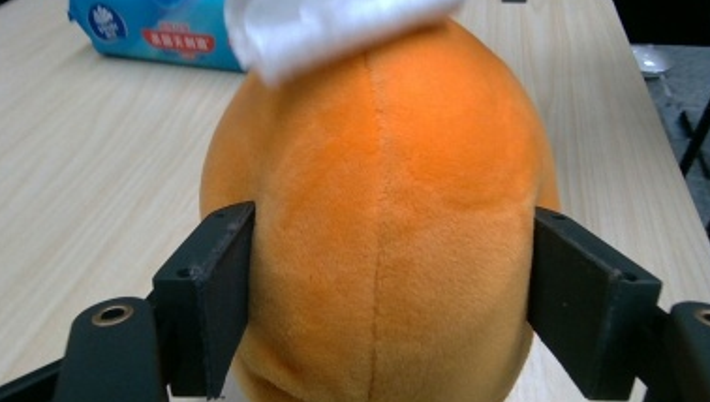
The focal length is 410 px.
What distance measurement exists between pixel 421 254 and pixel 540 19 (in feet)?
1.15

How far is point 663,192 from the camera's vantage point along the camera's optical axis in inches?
8.41

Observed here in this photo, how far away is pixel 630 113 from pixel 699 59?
1.60m

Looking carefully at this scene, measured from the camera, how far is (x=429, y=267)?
7.0cm

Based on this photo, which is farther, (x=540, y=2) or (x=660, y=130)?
(x=540, y=2)

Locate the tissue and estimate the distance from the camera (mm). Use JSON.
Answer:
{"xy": [325, 14], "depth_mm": 84}

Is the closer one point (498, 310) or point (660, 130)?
point (498, 310)

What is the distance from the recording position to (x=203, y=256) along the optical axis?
0.224ft

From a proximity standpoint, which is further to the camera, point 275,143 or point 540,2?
point 540,2

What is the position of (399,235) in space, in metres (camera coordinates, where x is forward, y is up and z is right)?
(0.070, -0.006, 0.007)

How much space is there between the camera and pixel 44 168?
247 millimetres

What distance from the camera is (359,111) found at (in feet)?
0.24

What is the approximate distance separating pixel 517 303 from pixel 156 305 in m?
0.07

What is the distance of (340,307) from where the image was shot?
70 millimetres

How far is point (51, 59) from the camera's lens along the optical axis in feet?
1.11

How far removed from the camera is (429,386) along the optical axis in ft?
0.23

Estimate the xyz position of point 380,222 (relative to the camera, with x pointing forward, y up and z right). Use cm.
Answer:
(7.0, -0.4, 0.4)

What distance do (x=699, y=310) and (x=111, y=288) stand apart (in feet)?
0.69
